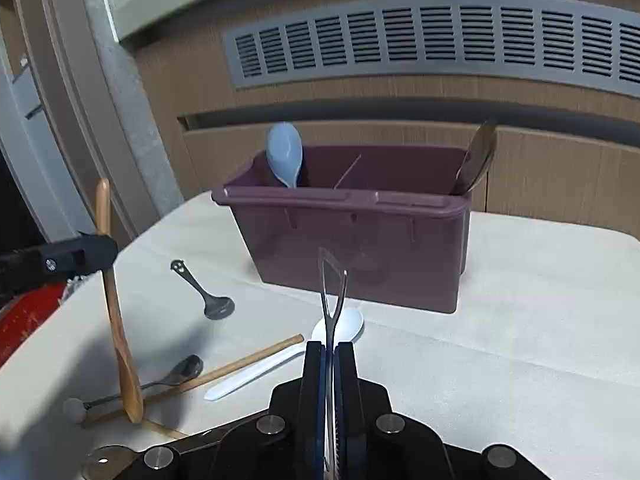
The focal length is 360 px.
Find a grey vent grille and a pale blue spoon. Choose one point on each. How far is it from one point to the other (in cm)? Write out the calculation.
Grey vent grille: at (469, 34), depth ≈ 26.4 cm
Pale blue spoon: at (282, 145), depth ≈ 30.4 cm
Gap in the image plane ≈ 19.6 cm
Depth gap = 30.4 - 26.4 = 4.0 cm
Straight-line distance = sqrt(gap in the image plane^2 + depth gap^2) = sqrt(19.6^2 + 4.0^2) = 20.0 cm
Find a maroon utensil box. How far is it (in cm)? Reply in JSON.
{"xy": [381, 207], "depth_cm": 21.4}
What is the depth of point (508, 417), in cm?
18.9
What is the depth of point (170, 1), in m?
0.343
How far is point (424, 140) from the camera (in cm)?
35.7
